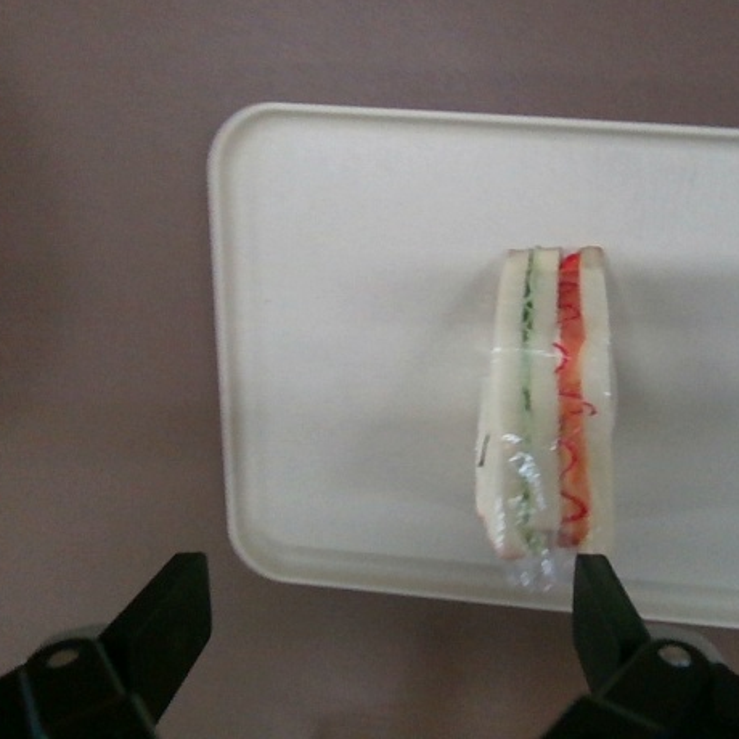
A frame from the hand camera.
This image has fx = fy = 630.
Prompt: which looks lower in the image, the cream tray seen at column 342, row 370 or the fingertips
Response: The fingertips are lower in the image.

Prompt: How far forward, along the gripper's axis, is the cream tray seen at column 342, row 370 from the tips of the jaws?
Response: Still 18.0 cm.

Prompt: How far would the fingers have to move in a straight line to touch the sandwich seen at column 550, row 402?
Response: Around 10.7 cm, I'd say.

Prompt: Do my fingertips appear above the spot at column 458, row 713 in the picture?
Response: Yes.

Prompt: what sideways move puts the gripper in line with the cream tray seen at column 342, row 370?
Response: Just about 4.1 cm left.

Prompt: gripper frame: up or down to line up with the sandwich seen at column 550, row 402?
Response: Move the gripper up.

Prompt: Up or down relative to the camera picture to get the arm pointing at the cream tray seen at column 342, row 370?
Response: In the picture, up.

